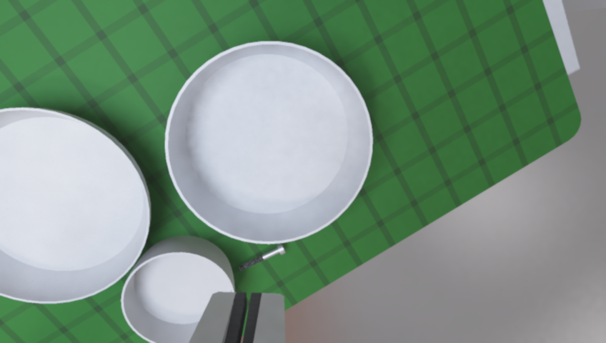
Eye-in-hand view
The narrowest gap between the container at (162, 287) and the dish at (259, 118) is 23 millimetres.
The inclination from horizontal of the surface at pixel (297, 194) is 0 degrees.
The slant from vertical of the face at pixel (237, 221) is 10 degrees.
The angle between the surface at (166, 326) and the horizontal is 84 degrees.
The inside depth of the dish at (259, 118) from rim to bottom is 31 millimetres.
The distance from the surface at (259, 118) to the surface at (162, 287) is 130 millimetres.
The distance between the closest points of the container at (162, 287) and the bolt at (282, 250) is 5 millimetres.
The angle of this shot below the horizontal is 72 degrees.
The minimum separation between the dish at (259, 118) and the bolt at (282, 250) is 21 millimetres.
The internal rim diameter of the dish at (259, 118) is 112 millimetres.
